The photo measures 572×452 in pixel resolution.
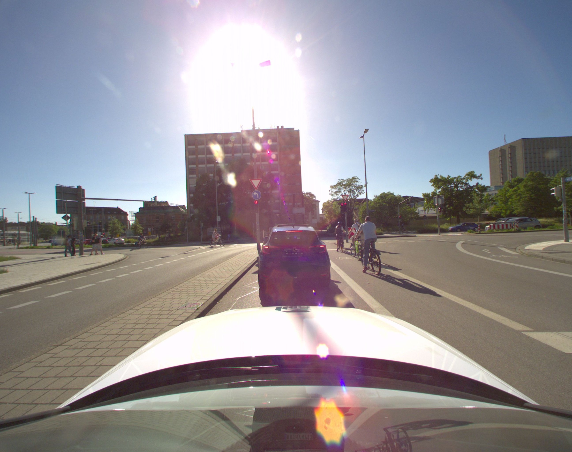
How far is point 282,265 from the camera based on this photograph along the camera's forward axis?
4961 mm

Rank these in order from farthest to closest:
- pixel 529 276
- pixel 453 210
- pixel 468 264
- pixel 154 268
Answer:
pixel 453 210
pixel 154 268
pixel 468 264
pixel 529 276

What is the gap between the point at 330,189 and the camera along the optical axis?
69.7 m

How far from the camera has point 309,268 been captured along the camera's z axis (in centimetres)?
497

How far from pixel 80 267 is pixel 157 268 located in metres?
5.01

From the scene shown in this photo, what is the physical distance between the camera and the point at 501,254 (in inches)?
384

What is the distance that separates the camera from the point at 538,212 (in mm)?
46087

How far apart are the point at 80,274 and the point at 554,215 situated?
74682 millimetres

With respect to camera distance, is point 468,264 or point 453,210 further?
point 453,210

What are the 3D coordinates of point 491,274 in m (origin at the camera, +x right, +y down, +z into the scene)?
(5.97, 1.44, 6.35)

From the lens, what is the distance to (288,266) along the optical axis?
4.94 meters

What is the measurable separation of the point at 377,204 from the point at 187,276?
41752 millimetres

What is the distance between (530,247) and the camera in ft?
36.0

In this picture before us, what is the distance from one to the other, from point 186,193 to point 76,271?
7727 centimetres

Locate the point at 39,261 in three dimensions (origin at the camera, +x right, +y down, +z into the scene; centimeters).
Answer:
(-1809, 261, 1546)

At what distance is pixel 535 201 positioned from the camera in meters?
45.1

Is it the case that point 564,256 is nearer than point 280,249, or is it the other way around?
point 280,249

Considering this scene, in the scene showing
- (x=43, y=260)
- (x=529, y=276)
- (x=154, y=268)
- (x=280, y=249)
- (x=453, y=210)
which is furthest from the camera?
(x=453, y=210)

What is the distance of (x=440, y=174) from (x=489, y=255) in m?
44.4

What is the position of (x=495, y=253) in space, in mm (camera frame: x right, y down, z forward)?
(9741, 1340, 10137)

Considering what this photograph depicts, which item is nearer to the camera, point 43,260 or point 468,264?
point 468,264

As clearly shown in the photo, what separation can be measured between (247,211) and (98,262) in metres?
40.7

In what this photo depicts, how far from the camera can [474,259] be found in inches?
342
